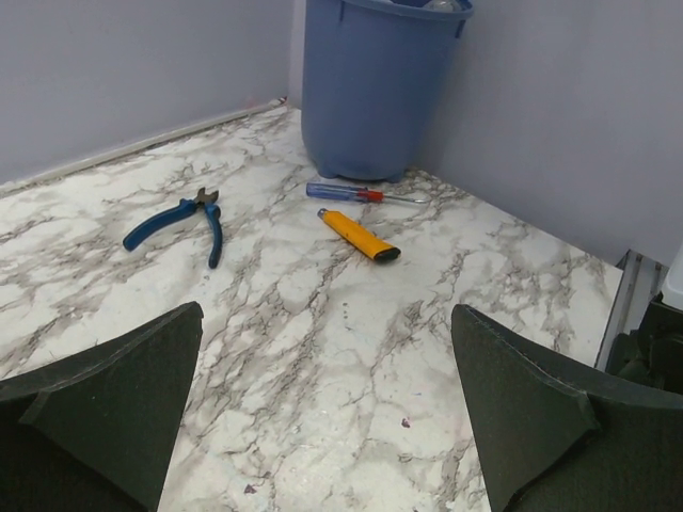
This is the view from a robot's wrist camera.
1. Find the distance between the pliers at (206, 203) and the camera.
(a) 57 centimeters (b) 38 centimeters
a
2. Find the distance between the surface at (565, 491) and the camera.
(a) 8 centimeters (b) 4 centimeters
a
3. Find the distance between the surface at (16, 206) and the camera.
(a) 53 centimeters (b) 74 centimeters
a
